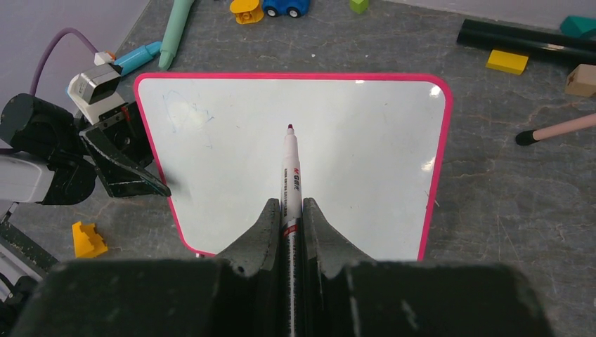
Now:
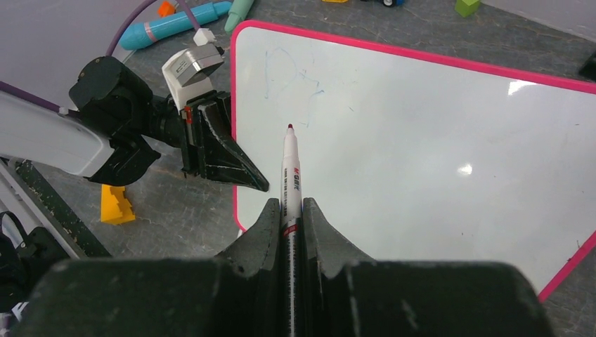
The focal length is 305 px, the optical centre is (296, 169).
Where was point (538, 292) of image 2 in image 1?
on the gripper
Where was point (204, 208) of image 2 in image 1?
[166, 227]
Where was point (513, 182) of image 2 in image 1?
[371, 144]
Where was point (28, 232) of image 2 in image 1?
[14, 283]
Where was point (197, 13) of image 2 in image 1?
[132, 56]
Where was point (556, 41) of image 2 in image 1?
[436, 20]
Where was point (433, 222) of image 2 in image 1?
[331, 191]
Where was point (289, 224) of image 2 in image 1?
on the gripper
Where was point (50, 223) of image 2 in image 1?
[33, 271]
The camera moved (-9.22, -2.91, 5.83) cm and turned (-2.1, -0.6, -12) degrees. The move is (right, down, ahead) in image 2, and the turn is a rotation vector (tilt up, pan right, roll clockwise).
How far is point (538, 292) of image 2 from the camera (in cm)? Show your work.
Same point in image 1: it moves with the camera, so can't triangulate
Depth ≈ 3.2 cm
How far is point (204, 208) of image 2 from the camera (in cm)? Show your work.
Same point in image 1: (166, 227)
Lens distortion: small
Without the rotation = (166, 227) rotated by (2.1, 0.6, 12) degrees = (162, 188)
Shift in x = 162 - 204 = -42 px
Pixels from centre = 162 - 296 = -134 px
Depth = (focal length · move right - pixels from centre · move ahead) / shift = (305 · (-9.22) - (-134) · 5.83) / (-42) = (-2812.1 - (-781.22)) / (-42) = -2030.88 / (-42) = 48.4 cm
